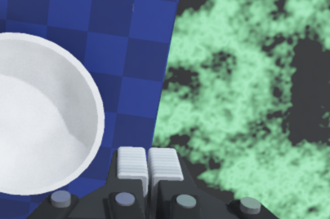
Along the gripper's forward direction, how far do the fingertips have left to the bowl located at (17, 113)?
about 7.4 centimeters
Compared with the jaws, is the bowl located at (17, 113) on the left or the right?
left
